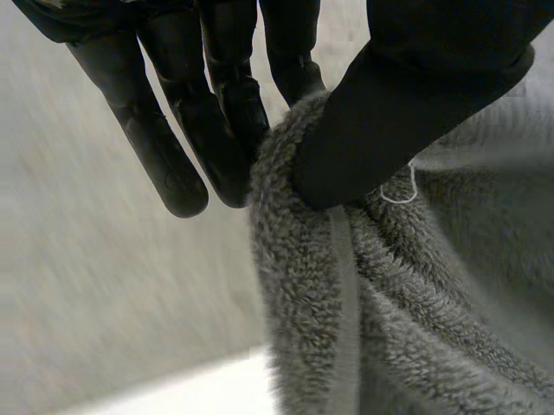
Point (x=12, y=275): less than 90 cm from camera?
Yep.

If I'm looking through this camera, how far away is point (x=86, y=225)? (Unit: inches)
21.9 in.

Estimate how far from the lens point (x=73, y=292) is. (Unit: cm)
54.7 cm.

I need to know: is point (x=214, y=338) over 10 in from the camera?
Yep.

